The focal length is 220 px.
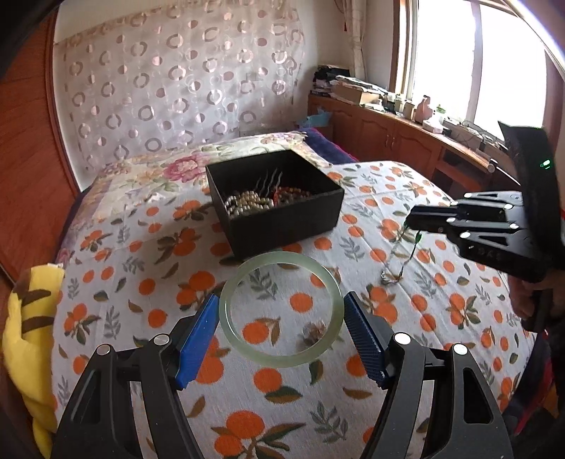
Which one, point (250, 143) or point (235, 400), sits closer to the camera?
point (235, 400)

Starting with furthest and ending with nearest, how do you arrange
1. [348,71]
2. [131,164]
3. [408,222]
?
[348,71] > [131,164] > [408,222]

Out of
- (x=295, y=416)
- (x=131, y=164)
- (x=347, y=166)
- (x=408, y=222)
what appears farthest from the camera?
(x=131, y=164)

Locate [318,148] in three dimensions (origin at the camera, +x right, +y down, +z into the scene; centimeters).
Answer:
(21.9, -55.2, 120.9)

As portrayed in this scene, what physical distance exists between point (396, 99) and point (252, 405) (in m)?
2.05

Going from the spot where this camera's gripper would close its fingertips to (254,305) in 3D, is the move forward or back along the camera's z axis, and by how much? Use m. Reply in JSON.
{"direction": "forward", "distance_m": 0.058}

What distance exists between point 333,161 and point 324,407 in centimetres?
112.8

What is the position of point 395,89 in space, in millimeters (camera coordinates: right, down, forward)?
(1008, -1347, 1390)

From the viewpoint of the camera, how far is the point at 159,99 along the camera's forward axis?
1368mm

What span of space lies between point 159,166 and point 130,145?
97.1 centimetres

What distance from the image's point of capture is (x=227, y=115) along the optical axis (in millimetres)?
1760

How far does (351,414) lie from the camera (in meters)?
0.12

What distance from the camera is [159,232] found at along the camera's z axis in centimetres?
25.2

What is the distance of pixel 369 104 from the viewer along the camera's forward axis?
140.3cm

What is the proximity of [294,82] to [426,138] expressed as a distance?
1.41 metres

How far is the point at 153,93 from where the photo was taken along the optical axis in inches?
51.39

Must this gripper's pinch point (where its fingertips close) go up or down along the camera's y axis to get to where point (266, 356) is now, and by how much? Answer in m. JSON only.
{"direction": "down", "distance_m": 0.025}

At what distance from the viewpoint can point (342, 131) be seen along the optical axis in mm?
1712

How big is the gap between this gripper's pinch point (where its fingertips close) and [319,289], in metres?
0.08

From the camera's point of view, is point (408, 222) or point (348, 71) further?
point (348, 71)

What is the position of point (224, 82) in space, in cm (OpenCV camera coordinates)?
(-52.3, -142.3, 152.4)

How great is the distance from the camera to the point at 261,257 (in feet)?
0.43

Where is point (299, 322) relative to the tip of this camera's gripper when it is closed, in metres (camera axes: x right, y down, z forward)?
(0.016, 0.036, 0.047)

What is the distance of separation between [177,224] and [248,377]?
0.683 feet

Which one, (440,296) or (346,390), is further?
(440,296)

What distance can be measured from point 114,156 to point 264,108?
152.9cm

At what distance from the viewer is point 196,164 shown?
1015mm
